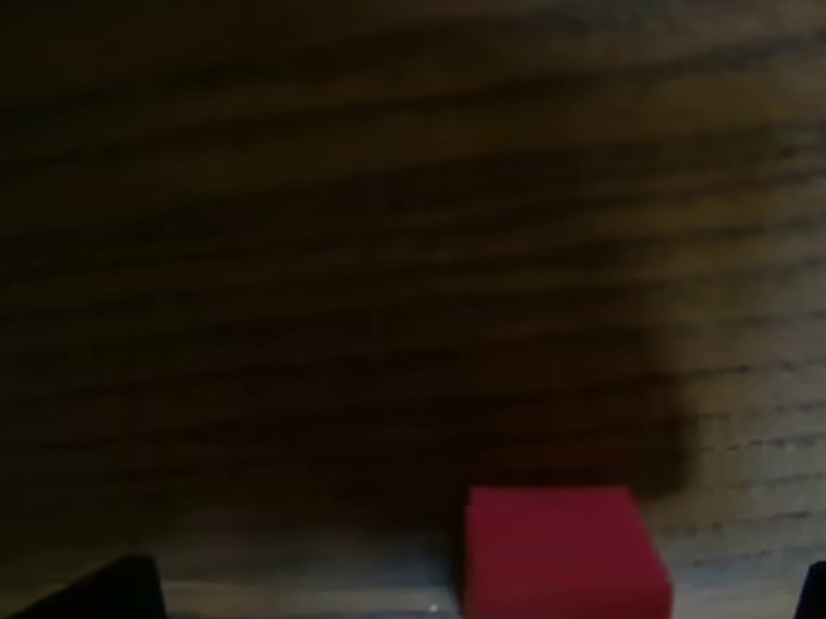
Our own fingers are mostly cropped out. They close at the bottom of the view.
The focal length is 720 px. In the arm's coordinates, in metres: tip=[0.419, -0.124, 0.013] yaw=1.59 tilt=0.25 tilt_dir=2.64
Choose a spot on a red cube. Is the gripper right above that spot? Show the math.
Red cube: at (564, 604)
Going straight down, the gripper lands at: (471, 605)
Gap right in the image ≈ 0.011 m
Gap up in the image ≈ 0.004 m
Image right, in the arm's axes = (cos(yaw), sin(yaw)) = (cos(1.59), sin(1.59)) = (-0.019, 1.000)
Image up, in the arm's axes = (-sin(yaw), cos(yaw)) = (-1.000, -0.019)
Move = gap right · image right + gap up · image up = 0.011 · (-0.019, 1.000) + 0.004 · (-1.000, -0.019) = (-0.004, 0.011) m
New position = tip + move = (0.419, -0.124) + (-0.004, 0.011) = (0.415, -0.113) m
Length of the move = √((-0.004)² + 0.011²) = 0.012 m
Lined up (within 0.02 m)? 0.012 < 0.02, so yes
